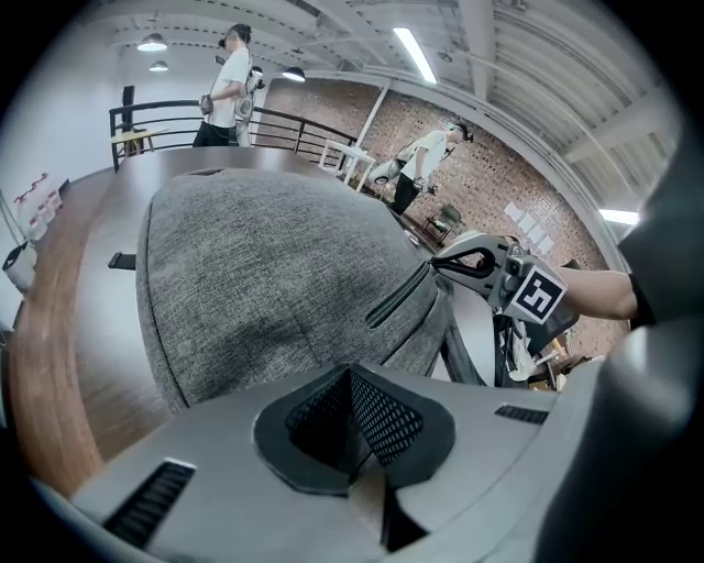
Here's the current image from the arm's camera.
In this picture, how far from the camera is pixel 482,269 in meters? A rough figure will do. around 0.2 m
Pixel 495,254 is how far from the camera in meters? A rough figure will do. around 0.2 m
I'm checking: pixel 388,189 further than 5 m from the camera? nope
Range to pixel 492,262 in meters? A rough figure will do. around 0.2 m
What's the depth to pixel 493,216 in meters? A rough figure will do. around 2.6 m
